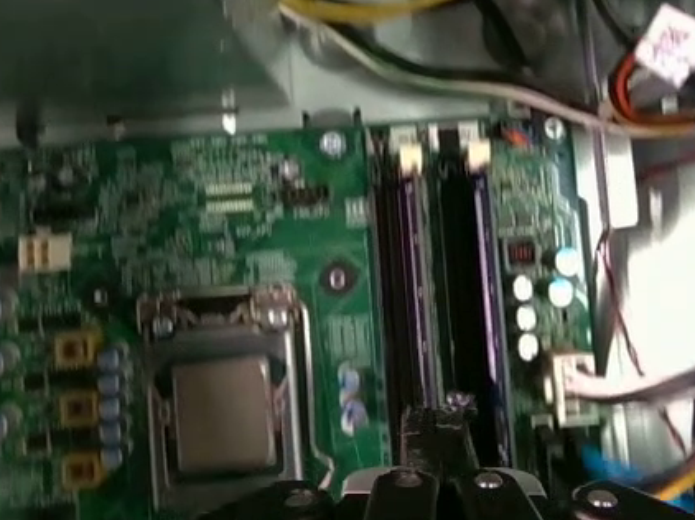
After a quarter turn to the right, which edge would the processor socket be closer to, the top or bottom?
top
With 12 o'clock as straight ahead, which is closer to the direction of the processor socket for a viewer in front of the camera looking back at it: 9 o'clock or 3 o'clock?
3 o'clock
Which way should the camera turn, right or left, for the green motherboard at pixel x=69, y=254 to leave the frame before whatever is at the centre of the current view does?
right
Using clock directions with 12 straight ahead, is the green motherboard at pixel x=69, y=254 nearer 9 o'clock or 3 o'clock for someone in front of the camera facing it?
3 o'clock
